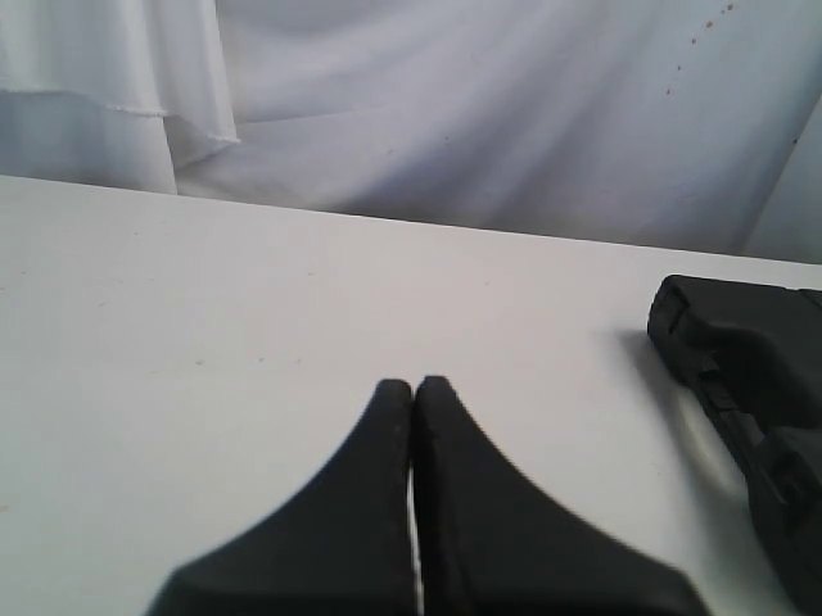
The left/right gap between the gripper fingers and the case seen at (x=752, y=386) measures 22.7 centimetres to the right.
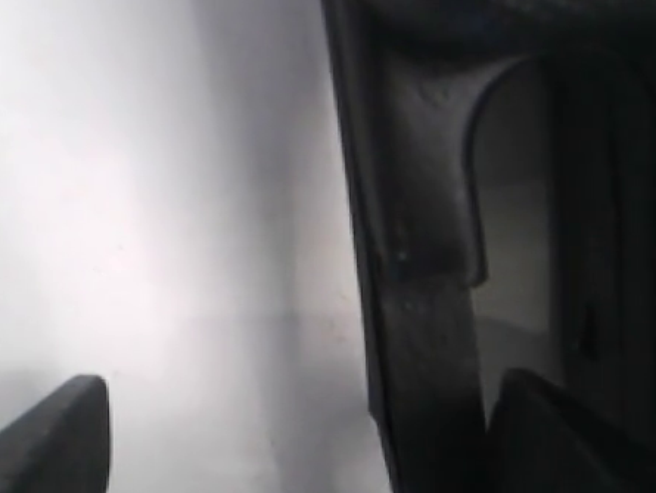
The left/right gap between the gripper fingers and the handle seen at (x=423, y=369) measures 1.7 centimetres to the right.
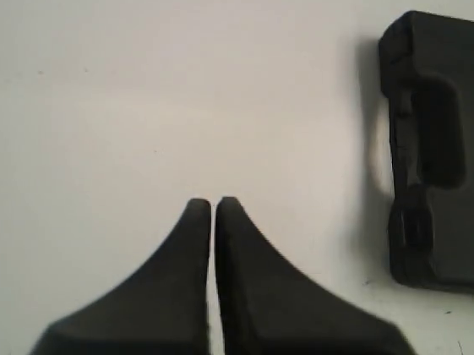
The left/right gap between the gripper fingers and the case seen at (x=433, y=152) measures 20.3 centimetres to the right.
